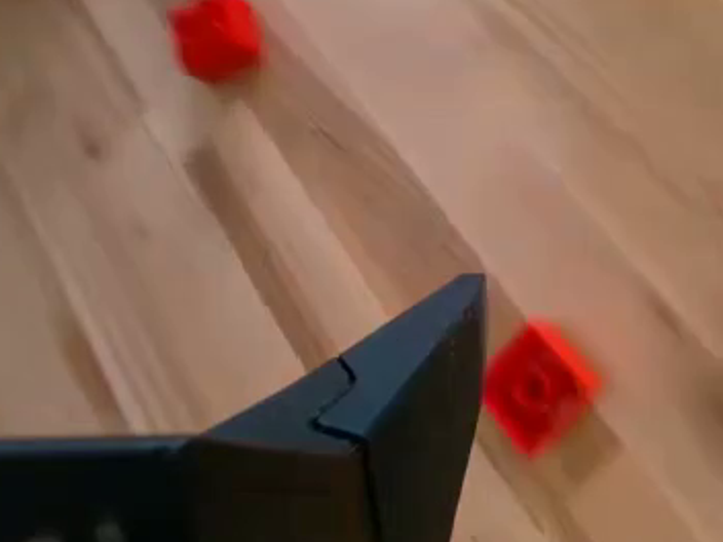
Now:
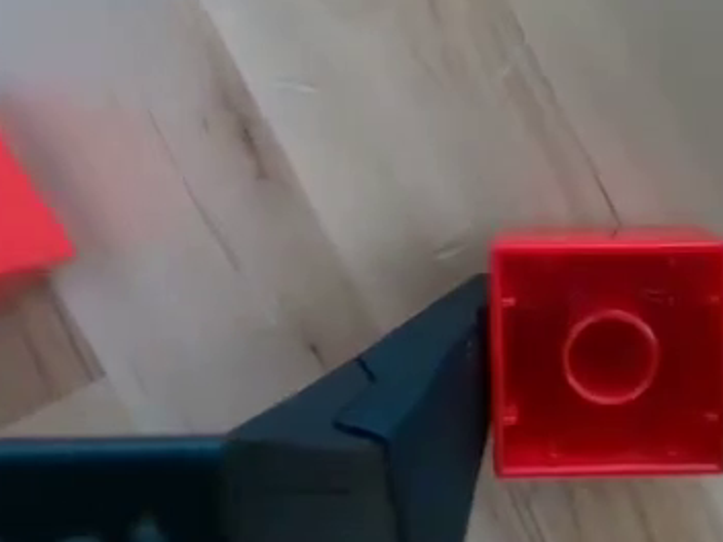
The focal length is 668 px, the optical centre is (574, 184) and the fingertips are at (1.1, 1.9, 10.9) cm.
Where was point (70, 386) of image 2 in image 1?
[612, 458]
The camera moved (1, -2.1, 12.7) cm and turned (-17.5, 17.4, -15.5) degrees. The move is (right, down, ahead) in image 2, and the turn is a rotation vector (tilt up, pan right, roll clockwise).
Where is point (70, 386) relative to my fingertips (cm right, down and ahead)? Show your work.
Match in image 1: (612, 458)
Lens distortion: small
Without the rotation = (612, 458) rotated by (17.5, -17.4, 15.5) degrees = (365, 220)
Disparity in x = 365 - 70 = 295 px
Pixels from centre = 365 - 574 = -209 px
Depth = (focal length · move right - pixels from centre · move ahead) / disparity = (668 · 1 - (-209) · 12.7) / 295 = (668 - (-2654.3)) / 295 = 3322.3 / 295 = 11.3 cm
Right of the camera = (x - centre x) · depth / focal length = (70 - 574) · 11.3 / 668 = -8.5 cm
Down from the camera = (y - centre y) · depth / focal length = (386 - 184) · 11.3 / 668 = 3.4 cm
Offset = (right, down, depth) - fingertips = (-8.5, 3.4, 11.3) - (1.1, 1.9, 10.9) = (-9.6, 1.5, 0.4) cm
Between the fingers? no
